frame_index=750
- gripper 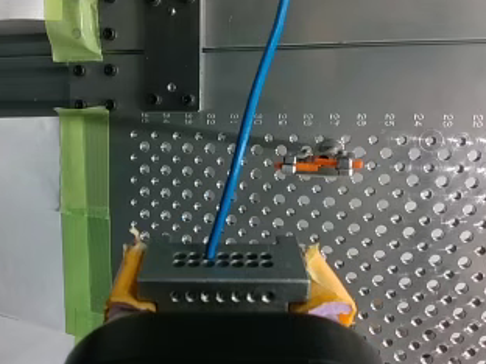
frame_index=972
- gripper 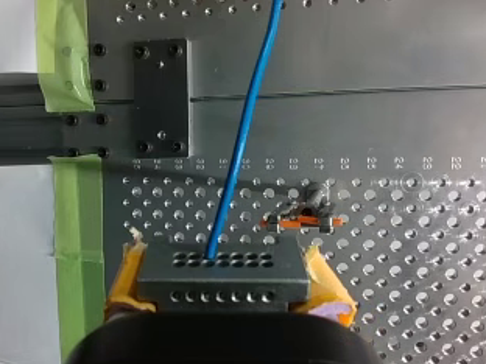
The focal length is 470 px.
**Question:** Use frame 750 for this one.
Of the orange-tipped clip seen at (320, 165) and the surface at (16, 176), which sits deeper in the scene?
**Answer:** the surface at (16, 176)

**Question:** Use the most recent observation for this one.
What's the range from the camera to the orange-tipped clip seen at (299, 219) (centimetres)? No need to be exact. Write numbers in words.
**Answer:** twenty-three centimetres

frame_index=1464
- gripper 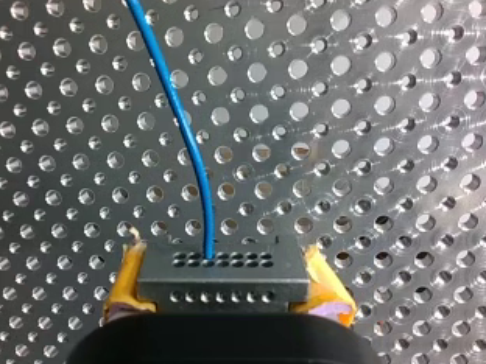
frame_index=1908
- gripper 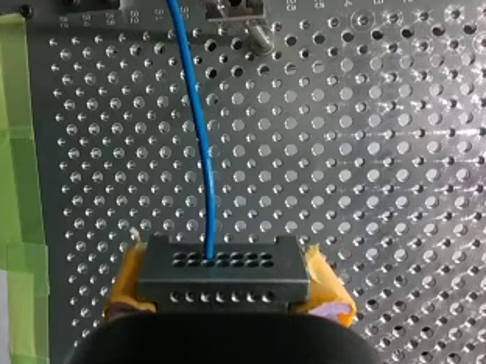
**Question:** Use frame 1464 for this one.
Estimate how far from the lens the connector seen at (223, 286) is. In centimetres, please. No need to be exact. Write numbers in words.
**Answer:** eleven centimetres

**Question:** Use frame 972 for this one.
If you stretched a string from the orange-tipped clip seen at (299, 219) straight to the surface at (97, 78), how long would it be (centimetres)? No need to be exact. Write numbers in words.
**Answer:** twenty-seven centimetres

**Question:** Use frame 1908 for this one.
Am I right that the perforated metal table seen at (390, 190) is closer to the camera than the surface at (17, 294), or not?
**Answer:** yes

